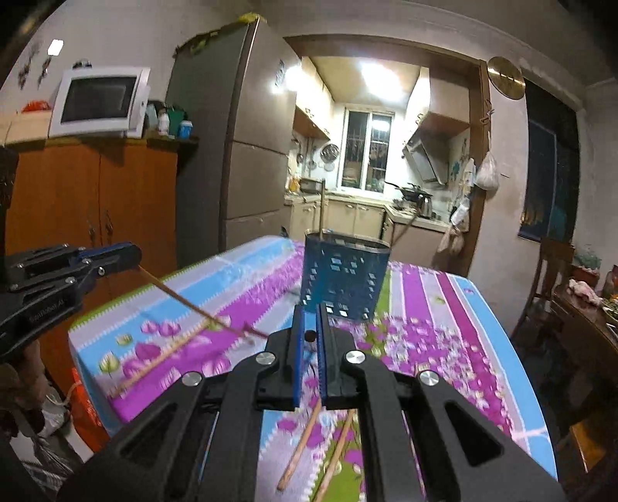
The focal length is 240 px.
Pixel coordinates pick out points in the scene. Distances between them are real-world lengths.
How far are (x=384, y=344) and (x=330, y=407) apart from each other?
0.332 metres

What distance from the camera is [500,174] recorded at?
114.3 centimetres

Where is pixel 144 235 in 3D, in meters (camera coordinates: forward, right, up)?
(0.822, -0.705, 0.086)

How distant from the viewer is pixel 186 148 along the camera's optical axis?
985 millimetres

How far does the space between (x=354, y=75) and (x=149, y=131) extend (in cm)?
250.5

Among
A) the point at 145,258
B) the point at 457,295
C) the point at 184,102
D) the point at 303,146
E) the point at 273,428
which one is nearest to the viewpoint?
the point at 273,428

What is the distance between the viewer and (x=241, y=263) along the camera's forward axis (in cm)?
63.3

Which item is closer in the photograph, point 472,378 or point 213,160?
point 472,378

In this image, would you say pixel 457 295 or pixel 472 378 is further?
pixel 457 295

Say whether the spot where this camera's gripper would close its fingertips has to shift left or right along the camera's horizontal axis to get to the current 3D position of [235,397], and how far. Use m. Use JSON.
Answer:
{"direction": "left", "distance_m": 0.023}

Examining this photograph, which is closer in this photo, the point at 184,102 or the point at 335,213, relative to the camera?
the point at 184,102

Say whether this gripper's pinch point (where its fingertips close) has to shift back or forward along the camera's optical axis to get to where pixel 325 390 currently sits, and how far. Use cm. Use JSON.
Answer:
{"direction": "back", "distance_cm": 6.2}

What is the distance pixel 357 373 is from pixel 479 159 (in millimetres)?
1766

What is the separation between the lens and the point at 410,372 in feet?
0.983

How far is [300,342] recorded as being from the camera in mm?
92

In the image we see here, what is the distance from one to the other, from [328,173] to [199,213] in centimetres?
285.3

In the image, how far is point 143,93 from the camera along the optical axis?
1.630 ft

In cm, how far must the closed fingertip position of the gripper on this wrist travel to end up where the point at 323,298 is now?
30.3

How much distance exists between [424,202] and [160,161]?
2.043 m

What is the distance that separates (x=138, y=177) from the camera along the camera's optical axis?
0.721 m

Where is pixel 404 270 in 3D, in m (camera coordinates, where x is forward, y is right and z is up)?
(0.719, 0.302, -0.047)

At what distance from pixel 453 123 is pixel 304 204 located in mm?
1558

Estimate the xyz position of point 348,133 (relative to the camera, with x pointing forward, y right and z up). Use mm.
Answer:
(3408, 604, 1956)

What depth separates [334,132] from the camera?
3.363 metres

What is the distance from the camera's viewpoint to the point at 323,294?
426 millimetres

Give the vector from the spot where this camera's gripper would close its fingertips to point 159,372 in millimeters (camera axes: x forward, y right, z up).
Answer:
(108, -200, -117)

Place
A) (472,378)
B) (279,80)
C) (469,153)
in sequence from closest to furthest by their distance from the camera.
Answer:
(472,378) → (279,80) → (469,153)
